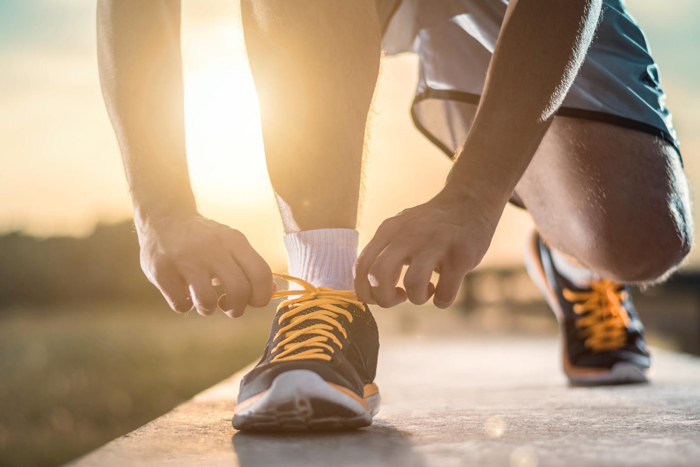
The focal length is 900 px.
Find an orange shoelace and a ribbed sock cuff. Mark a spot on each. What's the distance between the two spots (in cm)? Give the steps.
Orange shoelace: pixel (314, 319), depth ~ 80.7 cm
Ribbed sock cuff: pixel (323, 257), depth ~ 87.5 cm
Gap in the image plane ~ 5.4 cm
Depth gap = 87.5 - 80.7 = 6.8 cm
Distance = sqrt(gap in the image plane**2 + depth gap**2) = sqrt(5.4**2 + 6.8**2) = 8.7 cm
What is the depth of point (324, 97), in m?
0.920
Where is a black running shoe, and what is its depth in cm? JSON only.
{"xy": [313, 365], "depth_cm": 74.9}
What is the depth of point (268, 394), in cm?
73.6
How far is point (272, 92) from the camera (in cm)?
95.2
